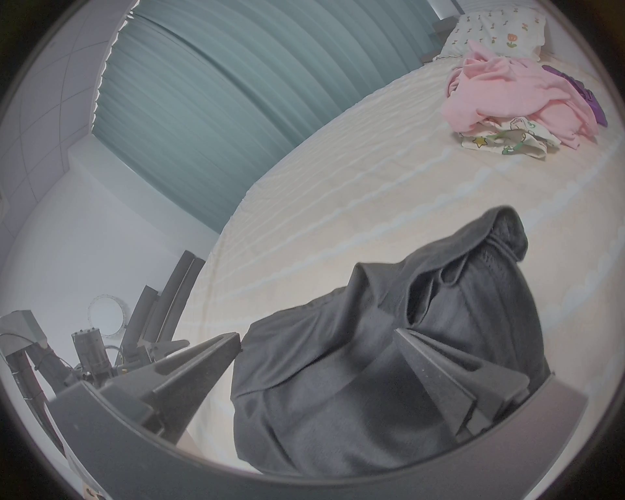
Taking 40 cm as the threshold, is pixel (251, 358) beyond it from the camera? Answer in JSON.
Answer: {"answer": false}
